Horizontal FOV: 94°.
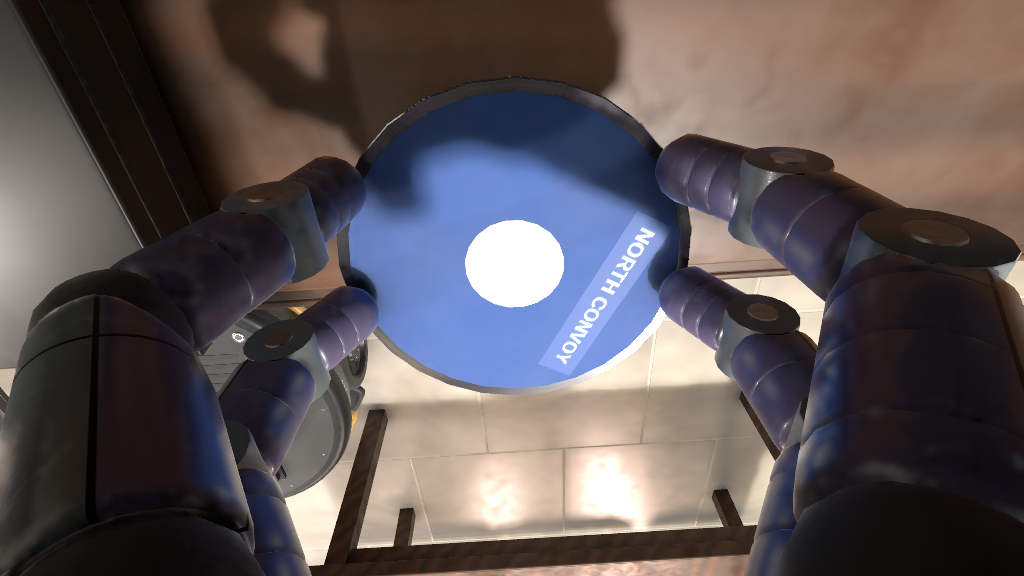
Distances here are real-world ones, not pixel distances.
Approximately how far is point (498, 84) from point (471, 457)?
4.587ft

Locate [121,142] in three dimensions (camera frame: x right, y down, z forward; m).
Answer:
(-0.158, -0.059, 0.195)

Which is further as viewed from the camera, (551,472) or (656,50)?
(551,472)

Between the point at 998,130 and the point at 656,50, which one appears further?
the point at 998,130

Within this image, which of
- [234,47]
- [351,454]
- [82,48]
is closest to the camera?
[82,48]

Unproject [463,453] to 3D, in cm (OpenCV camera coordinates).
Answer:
(-14.1, 48.1, 140.4)

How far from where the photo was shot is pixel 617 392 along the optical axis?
1.286m

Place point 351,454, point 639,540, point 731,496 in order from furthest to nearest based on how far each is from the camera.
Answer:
point 731,496 > point 351,454 > point 639,540

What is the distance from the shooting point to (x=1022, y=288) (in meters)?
1.135

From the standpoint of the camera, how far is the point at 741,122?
237 millimetres

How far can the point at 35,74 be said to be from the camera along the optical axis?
16.6 cm

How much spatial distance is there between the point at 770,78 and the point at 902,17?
0.058 m

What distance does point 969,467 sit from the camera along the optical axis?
0.043m

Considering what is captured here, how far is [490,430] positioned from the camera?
4.439 ft

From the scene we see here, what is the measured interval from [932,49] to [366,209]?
0.861 feet

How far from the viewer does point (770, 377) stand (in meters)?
0.119

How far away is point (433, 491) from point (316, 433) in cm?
65.2

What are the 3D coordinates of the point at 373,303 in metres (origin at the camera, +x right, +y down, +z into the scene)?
(-0.047, 0.005, 0.162)

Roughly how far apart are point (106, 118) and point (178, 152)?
1.57 inches

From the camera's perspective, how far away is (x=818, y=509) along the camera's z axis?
1.83 inches

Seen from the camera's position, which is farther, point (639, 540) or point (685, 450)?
point (685, 450)

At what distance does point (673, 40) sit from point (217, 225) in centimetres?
20.3

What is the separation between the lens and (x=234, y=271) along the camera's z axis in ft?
0.313
